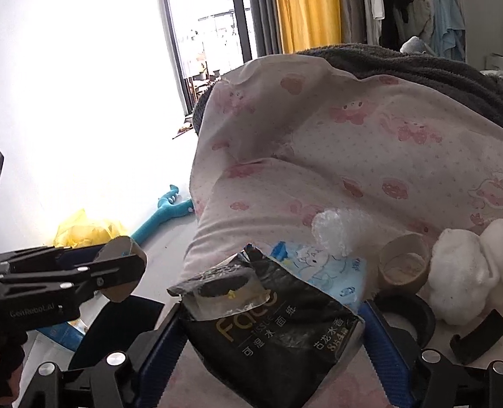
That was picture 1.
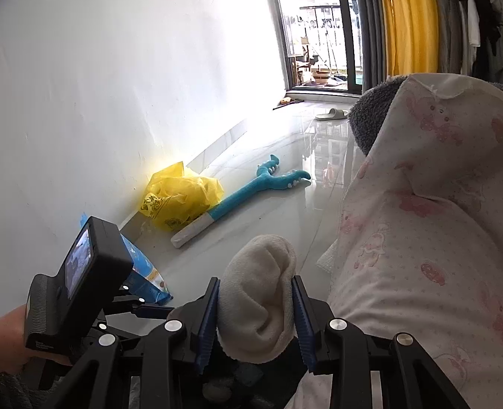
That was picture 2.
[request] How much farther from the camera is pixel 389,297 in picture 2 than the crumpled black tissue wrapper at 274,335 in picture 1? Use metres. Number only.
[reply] 0.06
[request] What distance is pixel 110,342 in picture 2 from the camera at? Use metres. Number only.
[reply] 0.06
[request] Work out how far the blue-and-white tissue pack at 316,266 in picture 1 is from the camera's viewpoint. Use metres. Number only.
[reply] 0.19
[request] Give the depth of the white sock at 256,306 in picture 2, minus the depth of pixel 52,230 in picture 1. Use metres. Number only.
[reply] -0.80
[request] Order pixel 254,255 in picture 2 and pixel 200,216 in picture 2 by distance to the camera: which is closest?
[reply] pixel 254,255 in picture 2
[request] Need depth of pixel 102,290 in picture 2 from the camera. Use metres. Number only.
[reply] 0.12
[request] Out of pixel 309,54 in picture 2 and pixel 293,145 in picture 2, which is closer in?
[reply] pixel 293,145 in picture 2
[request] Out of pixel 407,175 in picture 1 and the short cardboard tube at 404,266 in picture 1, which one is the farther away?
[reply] pixel 407,175 in picture 1
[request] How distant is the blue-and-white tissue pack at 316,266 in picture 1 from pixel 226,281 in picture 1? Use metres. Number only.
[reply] 0.10
